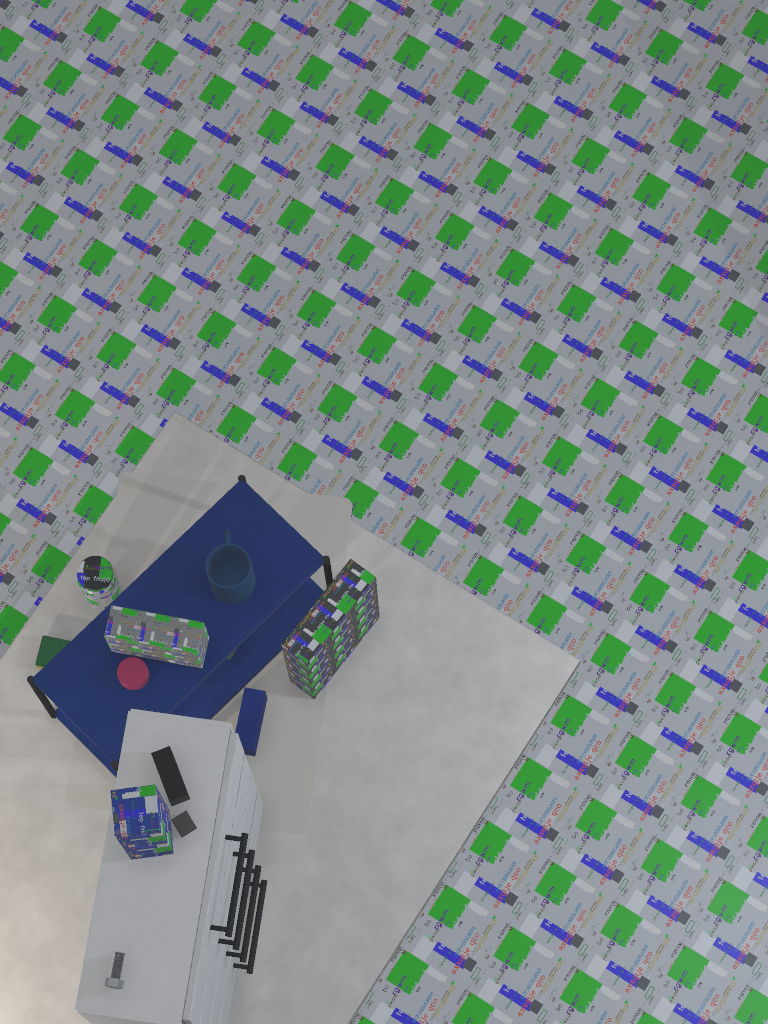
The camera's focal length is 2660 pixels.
> Depth of the point at [508, 246] minus depth of the box located at [142, 822], in metres? Number only.
2.03
> Give the depth of the block located at [170, 776] relative to the camera. (in metres) Number only.
4.09
> Nearer to camera: the bolt located at [116, 972], or the point at [611, 977]?
bolt located at [116, 972]
> Tell which is farther away: the point at [349, 632] or the point at [45, 572].
point at [45, 572]
